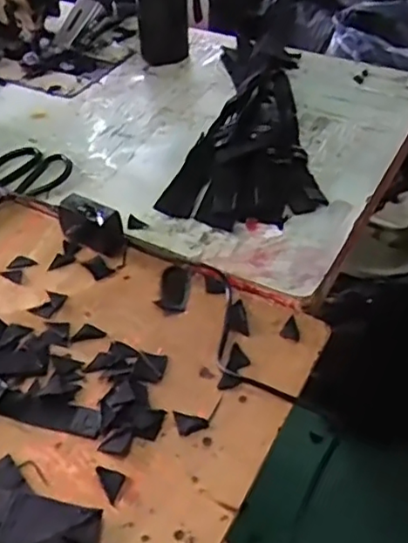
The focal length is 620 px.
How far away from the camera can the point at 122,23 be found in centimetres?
102.4

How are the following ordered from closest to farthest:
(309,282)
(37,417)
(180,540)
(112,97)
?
(180,540) < (37,417) < (309,282) < (112,97)

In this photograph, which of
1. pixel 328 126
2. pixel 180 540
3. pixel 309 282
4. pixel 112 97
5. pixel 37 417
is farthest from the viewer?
pixel 112 97

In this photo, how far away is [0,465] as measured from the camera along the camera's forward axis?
0.506 metres

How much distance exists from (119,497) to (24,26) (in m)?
0.671

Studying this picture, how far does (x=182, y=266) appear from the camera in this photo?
2.096 feet

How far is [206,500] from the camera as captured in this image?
19.19 inches

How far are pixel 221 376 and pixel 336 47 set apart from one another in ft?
3.054

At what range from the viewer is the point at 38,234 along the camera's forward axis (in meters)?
0.686

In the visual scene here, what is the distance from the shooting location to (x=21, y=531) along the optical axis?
461mm

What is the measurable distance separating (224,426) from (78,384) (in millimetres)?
135

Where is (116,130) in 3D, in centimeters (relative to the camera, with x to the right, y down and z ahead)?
(-11.5, -18.5, 80.0)

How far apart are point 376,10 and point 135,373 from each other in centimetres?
103.6

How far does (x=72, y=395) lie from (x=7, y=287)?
15.2 cm

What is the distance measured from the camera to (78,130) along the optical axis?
31.69 inches

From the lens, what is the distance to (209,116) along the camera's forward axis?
802 millimetres

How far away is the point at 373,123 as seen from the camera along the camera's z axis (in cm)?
75.8

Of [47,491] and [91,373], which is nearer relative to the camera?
[47,491]

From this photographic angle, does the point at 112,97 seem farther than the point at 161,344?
Yes

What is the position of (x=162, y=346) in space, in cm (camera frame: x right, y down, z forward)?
(-3.9, 6.9, 58.2)

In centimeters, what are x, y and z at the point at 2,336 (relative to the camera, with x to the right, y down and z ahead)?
(-19.1, 6.2, 59.3)

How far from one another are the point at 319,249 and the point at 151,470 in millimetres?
274

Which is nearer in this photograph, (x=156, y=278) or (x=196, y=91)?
(x=156, y=278)
